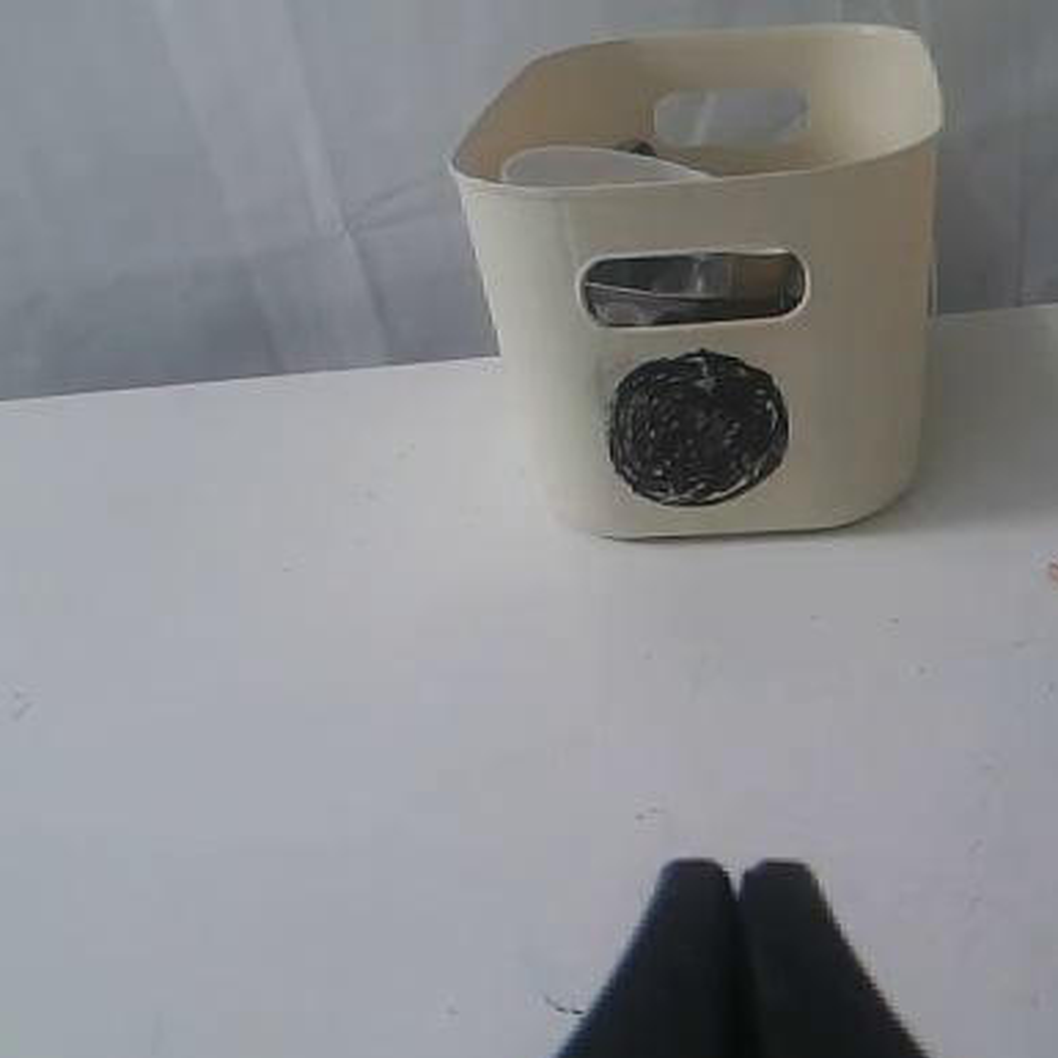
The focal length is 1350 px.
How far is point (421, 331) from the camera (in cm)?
78.0
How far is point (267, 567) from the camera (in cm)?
54.5
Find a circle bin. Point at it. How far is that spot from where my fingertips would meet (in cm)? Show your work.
Where the fingertips would meet: at (736, 958), depth: about 12.0 cm
Circle bin: at (762, 410), depth: about 48.7 cm
Forward = object depth - fingertip depth = 48.7 - 12.0 = 36.7 cm
Right of the fingertips: about 1.5 cm
Down from the fingertips: about -10.0 cm
Total distance = sqrt(forward^2 + right^2 + down^2) = sqrt(36.7^2 + 1.5^2 + (-10.0)^2) = 38.1 cm
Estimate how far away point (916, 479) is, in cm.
55.9
